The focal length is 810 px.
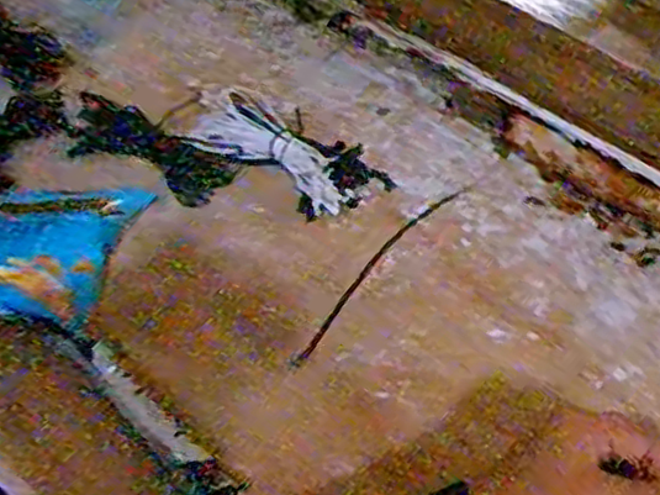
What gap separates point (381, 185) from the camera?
2.114 ft

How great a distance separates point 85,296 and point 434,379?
9.45 inches

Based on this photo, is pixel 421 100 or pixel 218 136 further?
pixel 421 100

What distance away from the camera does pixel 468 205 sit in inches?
25.37

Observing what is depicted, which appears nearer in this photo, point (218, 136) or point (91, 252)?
point (91, 252)

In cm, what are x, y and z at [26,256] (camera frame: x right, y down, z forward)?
(-19.0, 0.5, 53.6)

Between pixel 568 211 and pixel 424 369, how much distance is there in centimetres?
20.6

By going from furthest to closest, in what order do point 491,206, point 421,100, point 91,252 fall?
point 421,100 > point 491,206 > point 91,252

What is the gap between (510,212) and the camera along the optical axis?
638mm

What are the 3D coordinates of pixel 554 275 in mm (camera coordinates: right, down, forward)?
(165, 21, 583)

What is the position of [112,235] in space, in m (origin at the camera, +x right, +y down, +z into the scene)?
(-0.152, -0.009, 0.595)

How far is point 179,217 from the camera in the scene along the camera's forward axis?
62.7 cm

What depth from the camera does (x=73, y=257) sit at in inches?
22.17

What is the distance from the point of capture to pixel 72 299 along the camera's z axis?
0.557 m

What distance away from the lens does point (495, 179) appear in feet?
2.171

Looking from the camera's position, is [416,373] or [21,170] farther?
[21,170]

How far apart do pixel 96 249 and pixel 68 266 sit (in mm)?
26

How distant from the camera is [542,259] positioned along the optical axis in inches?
23.56

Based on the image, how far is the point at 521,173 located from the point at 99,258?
33.6 cm

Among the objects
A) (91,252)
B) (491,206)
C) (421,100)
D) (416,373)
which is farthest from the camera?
(421,100)

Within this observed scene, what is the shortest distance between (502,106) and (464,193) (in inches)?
4.04

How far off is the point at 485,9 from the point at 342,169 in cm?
23.9

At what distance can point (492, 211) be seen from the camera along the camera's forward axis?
639 mm
